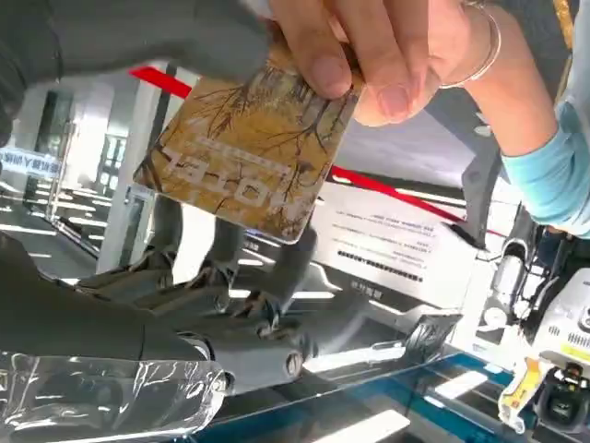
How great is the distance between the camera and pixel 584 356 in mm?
1427

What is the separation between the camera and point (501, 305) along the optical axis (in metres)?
1.646

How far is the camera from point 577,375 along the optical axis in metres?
1.508

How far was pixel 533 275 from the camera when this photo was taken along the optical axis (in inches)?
65.09

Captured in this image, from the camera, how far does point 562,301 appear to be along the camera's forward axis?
1506 mm

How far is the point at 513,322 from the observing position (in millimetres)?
1643

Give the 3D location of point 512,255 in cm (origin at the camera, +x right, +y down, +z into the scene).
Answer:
(86.8, 13.6, 165.9)

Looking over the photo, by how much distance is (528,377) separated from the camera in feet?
5.121

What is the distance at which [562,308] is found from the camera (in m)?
1.501

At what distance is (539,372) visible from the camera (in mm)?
1552
